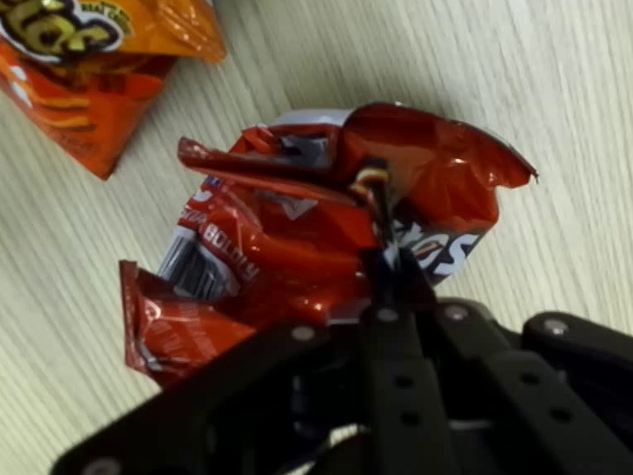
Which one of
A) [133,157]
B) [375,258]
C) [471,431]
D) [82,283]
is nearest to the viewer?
[471,431]

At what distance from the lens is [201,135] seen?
230 millimetres

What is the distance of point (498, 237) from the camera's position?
250 mm

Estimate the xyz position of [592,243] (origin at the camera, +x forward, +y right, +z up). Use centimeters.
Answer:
(25.2, 11.1, -0.2)

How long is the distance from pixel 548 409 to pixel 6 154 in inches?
8.68

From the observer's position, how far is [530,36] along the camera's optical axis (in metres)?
0.22

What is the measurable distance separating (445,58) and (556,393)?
0.498ft

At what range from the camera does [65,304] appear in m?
0.27

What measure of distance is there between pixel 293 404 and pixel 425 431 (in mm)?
37

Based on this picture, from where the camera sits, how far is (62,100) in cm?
17.7

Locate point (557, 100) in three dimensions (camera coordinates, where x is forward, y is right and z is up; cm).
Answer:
(22.6, 8.7, 5.0)

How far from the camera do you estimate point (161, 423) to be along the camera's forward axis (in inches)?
3.67

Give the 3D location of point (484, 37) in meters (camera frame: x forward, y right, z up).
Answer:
(0.216, 0.059, 0.070)

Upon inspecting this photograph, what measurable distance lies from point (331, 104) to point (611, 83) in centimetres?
10.0

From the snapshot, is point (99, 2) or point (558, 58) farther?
point (558, 58)

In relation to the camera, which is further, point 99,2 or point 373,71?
point 373,71

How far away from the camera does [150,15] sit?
0.16m

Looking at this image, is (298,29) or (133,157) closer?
(298,29)

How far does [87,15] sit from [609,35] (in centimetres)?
17.3

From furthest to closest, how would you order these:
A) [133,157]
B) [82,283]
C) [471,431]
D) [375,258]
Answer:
[82,283] > [133,157] > [375,258] > [471,431]

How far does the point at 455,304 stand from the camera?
0.435 feet

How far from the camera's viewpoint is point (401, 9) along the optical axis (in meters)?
0.21

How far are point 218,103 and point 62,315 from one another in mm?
124
